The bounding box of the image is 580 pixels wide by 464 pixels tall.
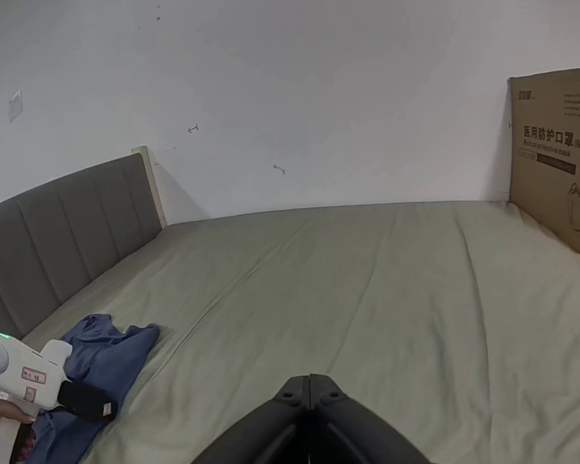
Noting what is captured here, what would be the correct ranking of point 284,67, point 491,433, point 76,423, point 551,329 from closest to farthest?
point 491,433
point 76,423
point 551,329
point 284,67

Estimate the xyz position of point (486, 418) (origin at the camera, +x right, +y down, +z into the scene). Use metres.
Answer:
(0.226, 0.209, 0.226)

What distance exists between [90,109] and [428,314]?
1.636 m

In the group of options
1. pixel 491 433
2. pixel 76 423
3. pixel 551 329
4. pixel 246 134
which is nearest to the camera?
pixel 491 433

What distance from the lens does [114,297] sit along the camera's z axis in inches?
26.04

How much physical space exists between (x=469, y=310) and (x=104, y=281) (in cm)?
97.0

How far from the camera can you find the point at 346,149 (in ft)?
3.357

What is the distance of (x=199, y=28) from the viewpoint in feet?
3.081

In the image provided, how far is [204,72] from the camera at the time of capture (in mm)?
1009

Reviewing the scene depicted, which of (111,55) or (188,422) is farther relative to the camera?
(111,55)

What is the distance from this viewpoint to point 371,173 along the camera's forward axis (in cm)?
103.7

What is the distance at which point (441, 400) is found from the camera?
269mm

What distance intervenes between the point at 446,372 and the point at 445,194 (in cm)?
86.8

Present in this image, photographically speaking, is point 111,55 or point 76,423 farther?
point 111,55

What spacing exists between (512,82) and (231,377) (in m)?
1.269

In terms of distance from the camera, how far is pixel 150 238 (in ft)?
3.739

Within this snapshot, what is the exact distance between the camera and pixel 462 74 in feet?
2.689

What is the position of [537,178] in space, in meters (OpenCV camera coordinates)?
(0.822, -0.205, 0.712)

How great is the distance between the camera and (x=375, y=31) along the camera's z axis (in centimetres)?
83.6

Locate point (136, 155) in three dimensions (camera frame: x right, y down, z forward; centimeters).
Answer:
(-66.2, -34.3, 110.6)

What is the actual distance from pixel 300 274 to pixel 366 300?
17.8cm

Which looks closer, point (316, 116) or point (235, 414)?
point (235, 414)

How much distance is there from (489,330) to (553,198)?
62.6 centimetres
